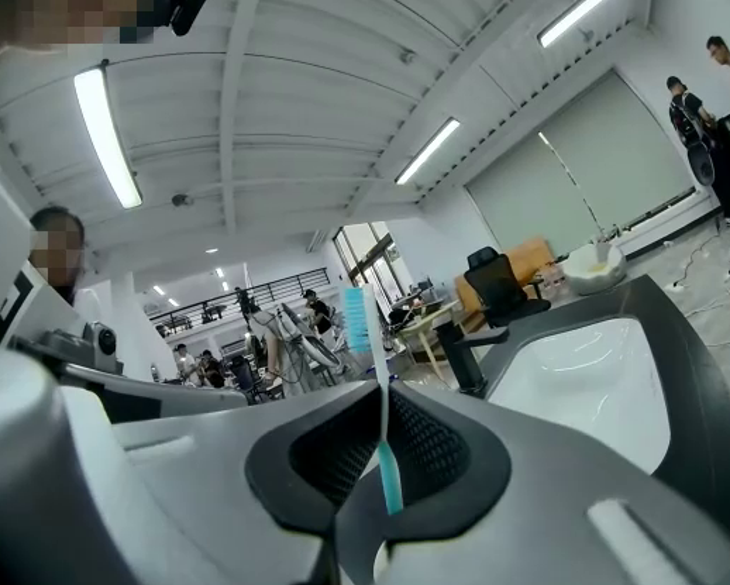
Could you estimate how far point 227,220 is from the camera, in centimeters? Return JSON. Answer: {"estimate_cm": 238.7}
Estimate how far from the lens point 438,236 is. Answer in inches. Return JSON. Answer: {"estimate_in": 182.1}
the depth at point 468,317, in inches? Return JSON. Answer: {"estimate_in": 156.4}
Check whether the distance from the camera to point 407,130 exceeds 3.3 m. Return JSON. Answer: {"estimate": false}
